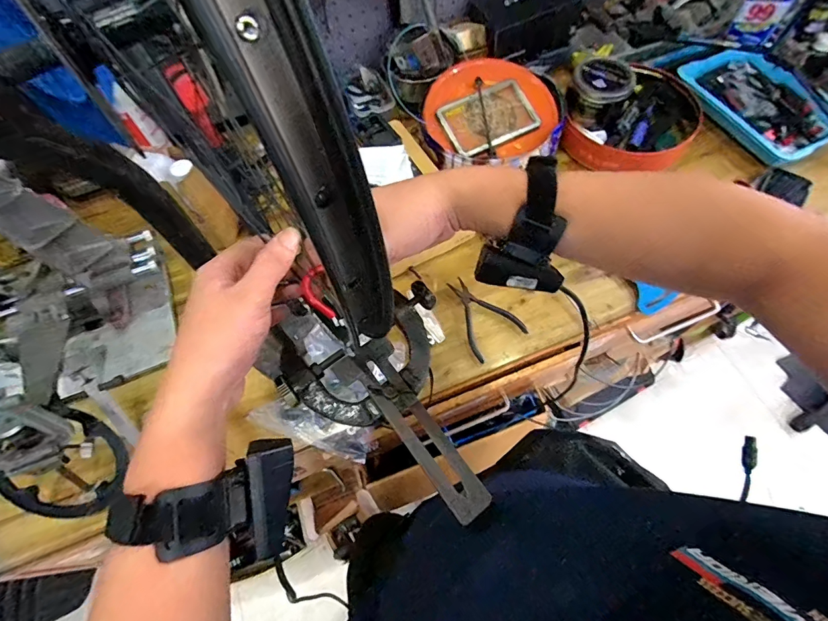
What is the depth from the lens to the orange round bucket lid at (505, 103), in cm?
84.5
